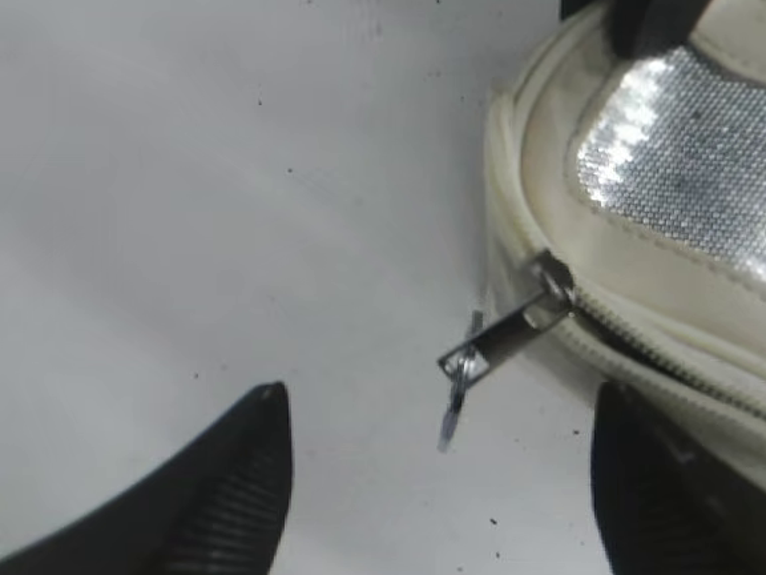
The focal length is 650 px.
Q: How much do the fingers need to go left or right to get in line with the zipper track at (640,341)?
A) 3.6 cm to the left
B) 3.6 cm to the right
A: B) 3.6 cm to the right
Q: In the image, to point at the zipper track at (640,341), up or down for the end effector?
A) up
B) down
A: A) up
